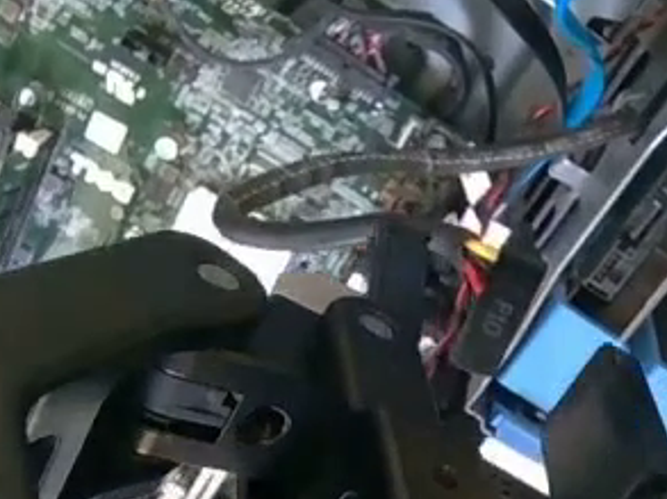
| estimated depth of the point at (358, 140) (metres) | 0.345 |
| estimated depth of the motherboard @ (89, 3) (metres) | 0.352 |
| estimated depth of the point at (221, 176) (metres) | 0.363 |
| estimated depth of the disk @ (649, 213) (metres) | 0.200 |
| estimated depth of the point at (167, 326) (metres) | 0.099 |
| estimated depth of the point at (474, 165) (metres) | 0.214 |
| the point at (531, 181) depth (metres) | 0.270 |
